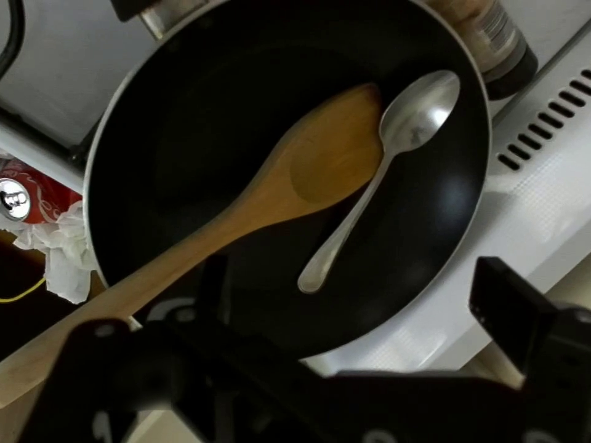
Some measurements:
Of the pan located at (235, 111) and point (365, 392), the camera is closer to point (365, 392).
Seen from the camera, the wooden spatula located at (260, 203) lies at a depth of 28.0 cm.
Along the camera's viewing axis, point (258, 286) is 35.6 cm out.
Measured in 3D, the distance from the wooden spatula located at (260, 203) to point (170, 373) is 17.6 cm.
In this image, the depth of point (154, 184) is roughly 28.6 cm.
